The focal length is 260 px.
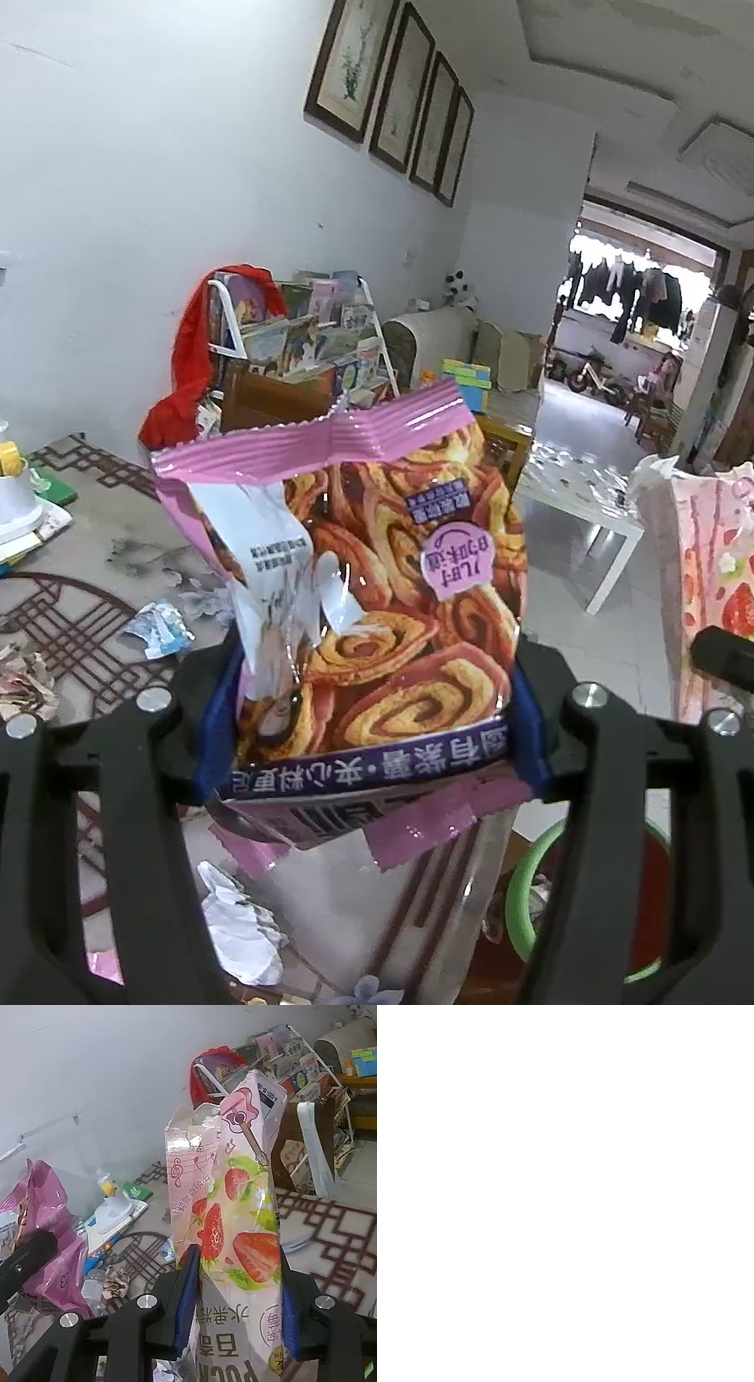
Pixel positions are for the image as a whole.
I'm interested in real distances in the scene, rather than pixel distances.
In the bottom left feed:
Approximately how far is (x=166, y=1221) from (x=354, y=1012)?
332.7 centimetres

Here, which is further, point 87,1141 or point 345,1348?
point 87,1141

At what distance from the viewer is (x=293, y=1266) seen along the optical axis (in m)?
0.423

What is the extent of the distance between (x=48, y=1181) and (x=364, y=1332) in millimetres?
215

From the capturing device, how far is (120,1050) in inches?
35.77

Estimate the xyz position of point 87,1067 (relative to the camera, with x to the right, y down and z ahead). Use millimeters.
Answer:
(-399, -463, 852)

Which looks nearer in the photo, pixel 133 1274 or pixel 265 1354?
pixel 265 1354

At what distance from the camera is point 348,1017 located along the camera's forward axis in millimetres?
2131

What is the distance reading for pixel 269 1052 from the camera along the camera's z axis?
127.1 centimetres

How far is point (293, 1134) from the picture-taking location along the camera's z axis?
52.2 cm

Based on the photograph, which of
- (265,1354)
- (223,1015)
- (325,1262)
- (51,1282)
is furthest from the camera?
(223,1015)

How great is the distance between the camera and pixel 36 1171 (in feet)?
0.588

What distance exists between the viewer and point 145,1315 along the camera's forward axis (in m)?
0.076

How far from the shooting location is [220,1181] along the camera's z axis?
0.351 ft

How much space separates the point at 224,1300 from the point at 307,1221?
444mm

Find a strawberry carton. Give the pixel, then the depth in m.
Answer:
(234, 1243), 0.097 m

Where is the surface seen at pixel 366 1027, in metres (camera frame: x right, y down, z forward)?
(1.772, -1.774, 1.835)

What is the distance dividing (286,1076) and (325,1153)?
102.6cm
